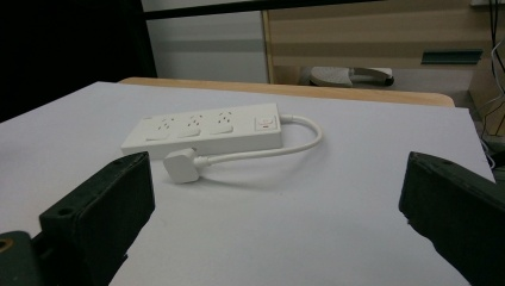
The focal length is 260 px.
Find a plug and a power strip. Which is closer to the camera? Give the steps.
Plug: pixel (181, 168), depth ≈ 28.6 cm
Power strip: pixel (234, 129), depth ≈ 34.0 cm
Compare the depths: 28.6 < 34.0
Closer: plug
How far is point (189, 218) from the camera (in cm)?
25.3
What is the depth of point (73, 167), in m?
0.357
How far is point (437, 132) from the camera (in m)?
0.318
